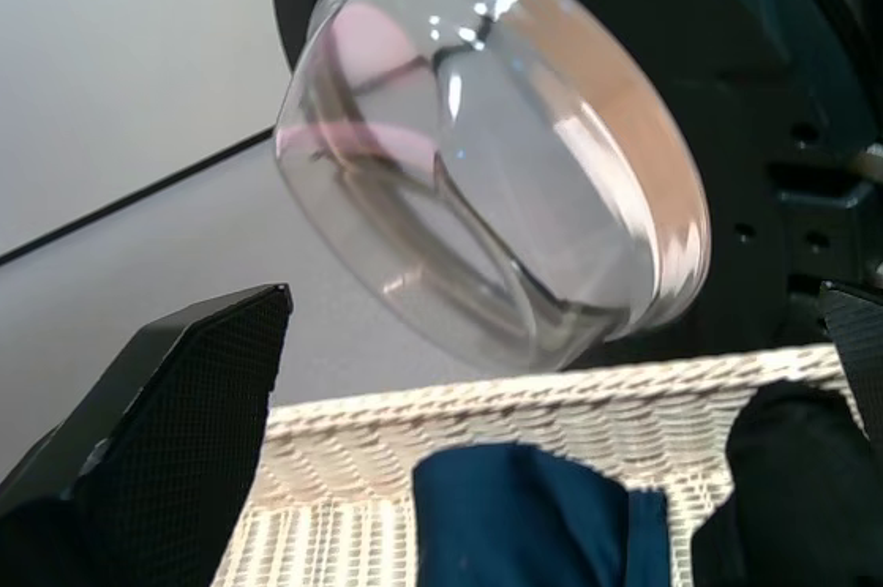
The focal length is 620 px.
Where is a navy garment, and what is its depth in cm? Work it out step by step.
Location: (529, 538)
Edges: (417, 534), (667, 534)
Apparent span = 667 - 417 = 250 px
True span ~ 11.9 cm
Depth = focal length * true span / apparent span = 620 * 11.9 / 250 = 29.5 cm
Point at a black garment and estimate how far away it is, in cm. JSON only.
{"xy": [811, 540], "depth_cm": 24.6}
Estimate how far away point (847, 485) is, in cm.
25.5
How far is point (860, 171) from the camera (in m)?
0.251
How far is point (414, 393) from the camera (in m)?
0.330
